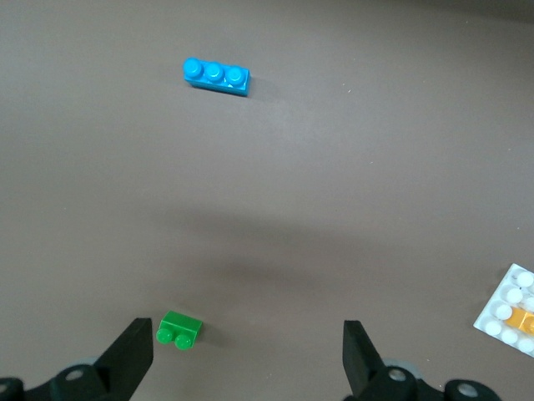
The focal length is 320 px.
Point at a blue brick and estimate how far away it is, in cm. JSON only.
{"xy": [212, 75], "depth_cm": 46.2}
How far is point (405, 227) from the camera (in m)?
0.535
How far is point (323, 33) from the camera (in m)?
0.499
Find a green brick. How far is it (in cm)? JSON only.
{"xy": [180, 329], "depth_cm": 52.7}
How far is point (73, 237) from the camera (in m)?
0.552
